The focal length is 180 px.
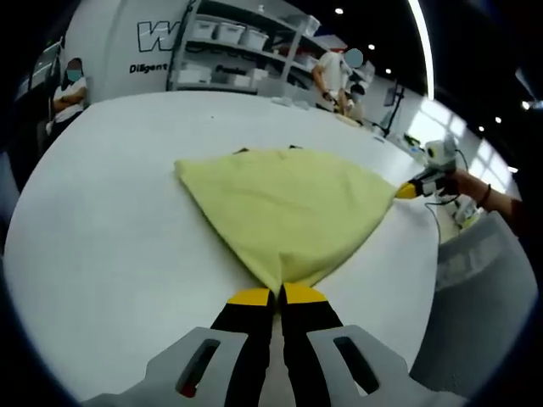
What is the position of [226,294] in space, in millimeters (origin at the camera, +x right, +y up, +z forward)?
(-35, -66, 114)

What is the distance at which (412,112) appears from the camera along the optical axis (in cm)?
375.2

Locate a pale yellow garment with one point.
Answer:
(284, 208)

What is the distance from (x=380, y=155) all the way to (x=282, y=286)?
2.569 ft

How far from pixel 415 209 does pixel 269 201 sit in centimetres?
37.8

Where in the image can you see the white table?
(110, 220)

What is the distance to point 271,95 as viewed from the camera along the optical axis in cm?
206.9

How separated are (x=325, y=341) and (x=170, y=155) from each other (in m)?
0.28

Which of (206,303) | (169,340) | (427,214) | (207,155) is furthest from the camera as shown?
(427,214)

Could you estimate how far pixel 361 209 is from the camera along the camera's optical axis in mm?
232

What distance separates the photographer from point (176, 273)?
0.11m

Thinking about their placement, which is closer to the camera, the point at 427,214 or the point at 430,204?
the point at 427,214

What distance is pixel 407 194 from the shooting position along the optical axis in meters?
0.31

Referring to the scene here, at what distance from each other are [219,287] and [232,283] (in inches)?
0.40

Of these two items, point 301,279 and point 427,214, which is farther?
point 427,214

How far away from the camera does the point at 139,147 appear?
0.744ft

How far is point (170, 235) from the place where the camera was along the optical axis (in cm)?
13.6

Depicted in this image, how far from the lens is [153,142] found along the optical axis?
0.821ft

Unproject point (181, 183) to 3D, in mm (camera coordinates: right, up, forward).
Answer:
(-111, 23, 190)
